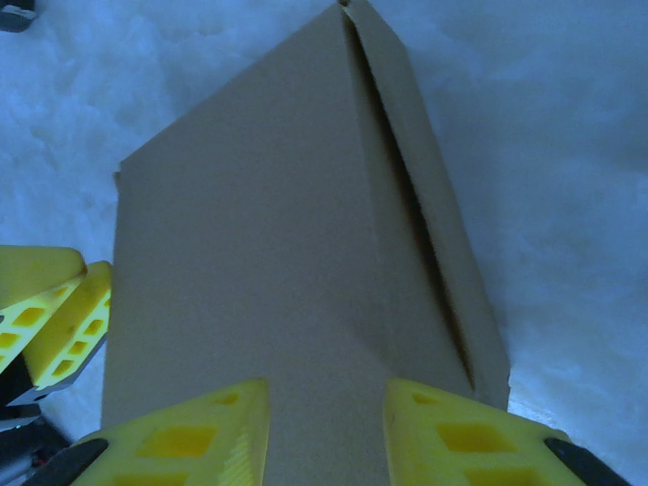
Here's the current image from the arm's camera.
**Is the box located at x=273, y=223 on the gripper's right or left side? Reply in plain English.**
Pretty sure it's left.

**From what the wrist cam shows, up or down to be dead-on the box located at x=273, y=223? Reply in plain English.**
Move the hand up.

